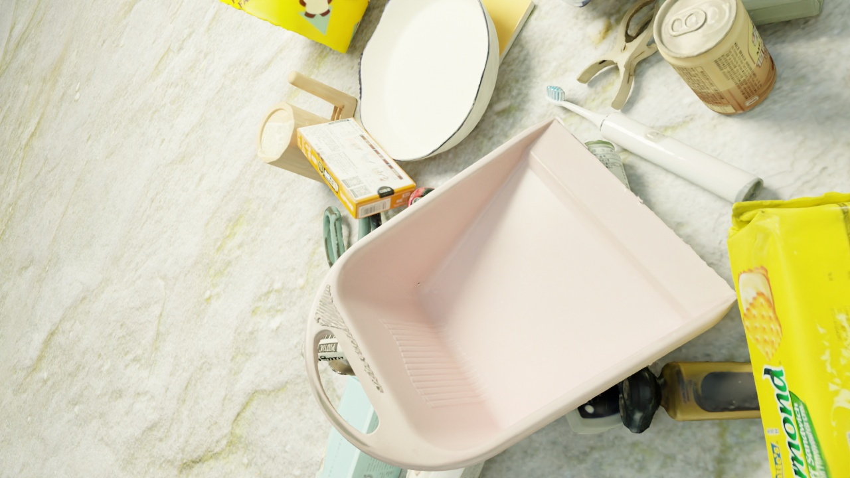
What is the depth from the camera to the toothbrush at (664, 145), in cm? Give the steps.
Edges: (546, 89), (758, 195)
Physical size across the line of sight ≈ 20.8 cm
Size in the image = √((758 − 546)² + (195 − 89)²) = 237 px
Focal length ≈ 610 px
Depth = focal length × physical size / size in the image = 610 × 20.8 / 237 = 53.5 cm
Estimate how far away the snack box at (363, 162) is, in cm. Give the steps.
Edges: (322, 123), (391, 209)
Physical size across the line of sight ≈ 12.5 cm
Size in the image = √((391 − 322)² + (209 − 123)²) = 110 px
Depth = focal length × physical size / size in the image = 610 × 12.5 / 110 = 69.3 cm
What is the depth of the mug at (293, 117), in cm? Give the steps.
Edges: (321, 82), (283, 169)
Physical size across the line of sight ≈ 12.2 cm
Size in the image = √((321 − 283)² + (169 − 82)²) = 95 px
Depth = focal length × physical size / size in the image = 610 × 12.2 / 95 = 78.3 cm
